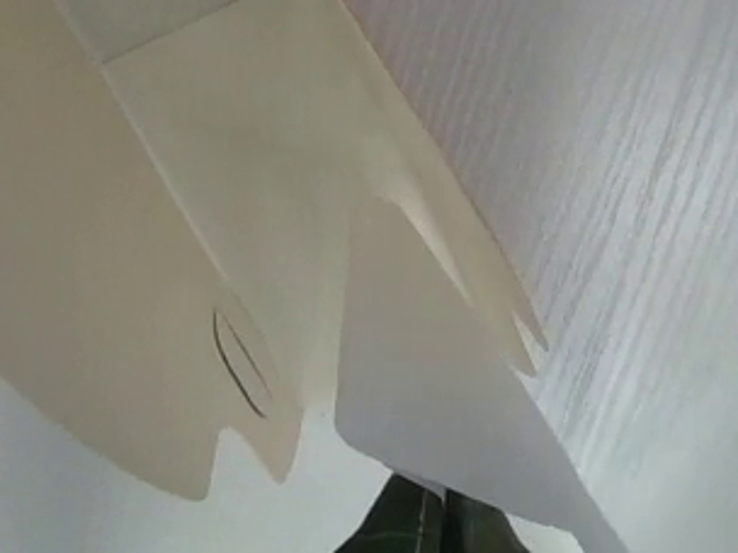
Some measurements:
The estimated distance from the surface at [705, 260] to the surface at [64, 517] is 0.191 m.
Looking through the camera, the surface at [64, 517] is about 0.267 m away.
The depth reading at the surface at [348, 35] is 0.225 m.
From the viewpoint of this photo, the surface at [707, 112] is 0.235 m away.
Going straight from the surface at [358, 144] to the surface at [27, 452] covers 0.123 m.
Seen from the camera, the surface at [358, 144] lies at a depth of 0.234 m.
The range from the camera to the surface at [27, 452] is 0.260 m.
